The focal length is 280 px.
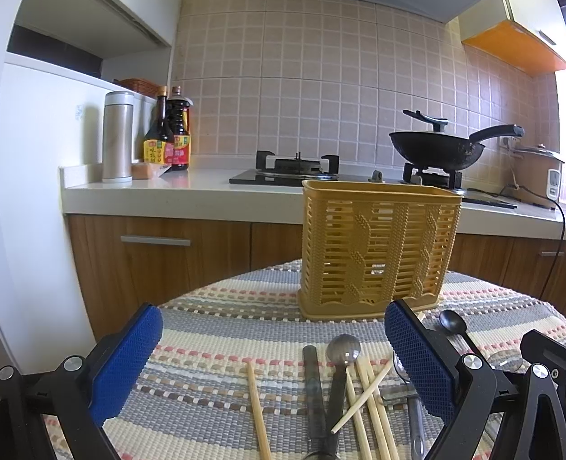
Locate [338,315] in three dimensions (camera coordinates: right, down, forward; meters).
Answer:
(0.063, 0.097, 0.300)

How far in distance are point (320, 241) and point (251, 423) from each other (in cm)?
17.9

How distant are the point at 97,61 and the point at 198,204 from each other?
3.232 ft

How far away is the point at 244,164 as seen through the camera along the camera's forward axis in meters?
1.012

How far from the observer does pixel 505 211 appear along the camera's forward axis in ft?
1.539

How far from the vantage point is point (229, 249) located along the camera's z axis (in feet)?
1.556

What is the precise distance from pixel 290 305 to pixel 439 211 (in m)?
0.206

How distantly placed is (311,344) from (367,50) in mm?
1079

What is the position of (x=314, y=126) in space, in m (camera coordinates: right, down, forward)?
(0.119, -0.382, 0.980)

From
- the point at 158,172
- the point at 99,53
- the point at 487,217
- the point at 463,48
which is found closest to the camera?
the point at 487,217

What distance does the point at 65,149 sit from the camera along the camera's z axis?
0.427 meters

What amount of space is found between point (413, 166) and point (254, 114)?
1.936 feet

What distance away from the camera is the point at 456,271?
0.502 metres

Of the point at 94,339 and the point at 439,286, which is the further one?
the point at 94,339

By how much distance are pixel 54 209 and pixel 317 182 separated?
1.646ft

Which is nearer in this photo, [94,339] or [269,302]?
[269,302]

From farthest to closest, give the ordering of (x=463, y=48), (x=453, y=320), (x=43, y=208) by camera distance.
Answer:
(x=463, y=48) > (x=43, y=208) > (x=453, y=320)

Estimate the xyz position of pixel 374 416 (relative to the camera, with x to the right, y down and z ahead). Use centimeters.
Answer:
(7.1, 14.2, 16.9)

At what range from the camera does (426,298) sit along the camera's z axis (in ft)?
1.011

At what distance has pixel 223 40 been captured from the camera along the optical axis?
87.7 centimetres

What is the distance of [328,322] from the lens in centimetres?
29.6

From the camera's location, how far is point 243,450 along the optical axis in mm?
144

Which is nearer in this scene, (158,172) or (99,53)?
(158,172)
